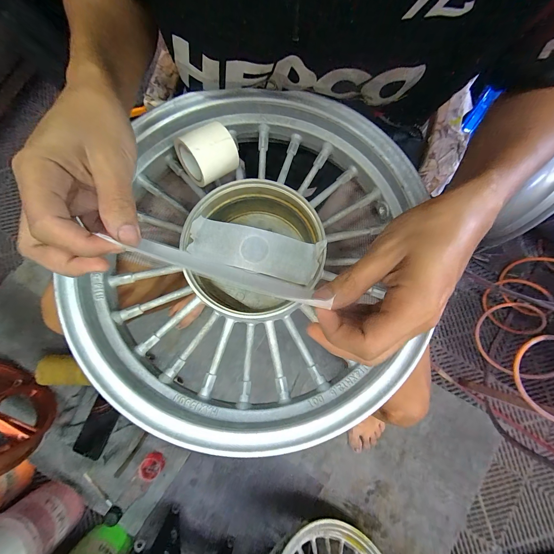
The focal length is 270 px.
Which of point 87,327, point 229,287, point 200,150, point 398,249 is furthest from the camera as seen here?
point 229,287

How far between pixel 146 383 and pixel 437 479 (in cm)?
85.9

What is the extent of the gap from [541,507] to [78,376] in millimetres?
1294

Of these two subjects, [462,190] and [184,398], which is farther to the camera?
[184,398]

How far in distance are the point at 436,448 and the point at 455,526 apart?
0.199 m

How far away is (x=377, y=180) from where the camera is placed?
1.020 feet

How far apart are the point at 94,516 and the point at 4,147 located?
1126 millimetres

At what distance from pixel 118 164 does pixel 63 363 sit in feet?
2.531

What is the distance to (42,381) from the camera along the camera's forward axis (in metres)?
0.690

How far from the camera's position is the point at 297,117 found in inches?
12.52

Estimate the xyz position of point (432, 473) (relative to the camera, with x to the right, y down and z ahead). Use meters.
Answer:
(0.424, 0.537, 0.724)

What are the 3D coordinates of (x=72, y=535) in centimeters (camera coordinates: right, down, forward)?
(-51.3, 64.9, 66.7)

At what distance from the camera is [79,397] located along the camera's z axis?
2.425ft

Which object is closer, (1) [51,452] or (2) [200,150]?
(2) [200,150]

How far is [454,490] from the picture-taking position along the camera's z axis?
722 mm

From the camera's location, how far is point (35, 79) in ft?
2.679

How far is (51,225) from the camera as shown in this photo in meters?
0.157

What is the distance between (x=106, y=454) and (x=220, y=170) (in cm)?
81.7

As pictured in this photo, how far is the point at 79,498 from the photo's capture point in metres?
0.697

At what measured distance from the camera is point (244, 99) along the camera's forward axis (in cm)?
30.6

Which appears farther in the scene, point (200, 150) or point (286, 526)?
point (286, 526)

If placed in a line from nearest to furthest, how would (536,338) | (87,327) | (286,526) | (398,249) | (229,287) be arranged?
(398,249) → (87,327) → (229,287) → (536,338) → (286,526)

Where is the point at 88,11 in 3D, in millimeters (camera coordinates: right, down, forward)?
(-160, -224, 225)
